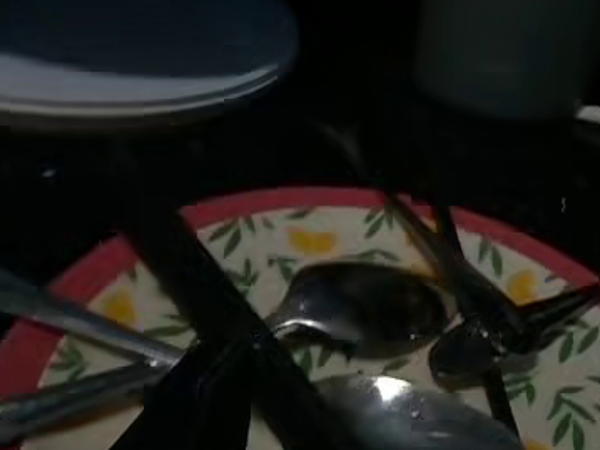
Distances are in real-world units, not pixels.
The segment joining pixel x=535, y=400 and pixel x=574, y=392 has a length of 1.4 centimeters.
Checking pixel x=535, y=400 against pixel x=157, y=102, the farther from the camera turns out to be pixel x=157, y=102.
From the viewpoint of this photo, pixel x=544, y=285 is 24.9 centimeters away.
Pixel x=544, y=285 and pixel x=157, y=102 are 20.0 centimeters apart.
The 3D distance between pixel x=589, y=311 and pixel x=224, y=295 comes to 13.1 centimeters.
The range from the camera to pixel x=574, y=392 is 21.4 centimeters.
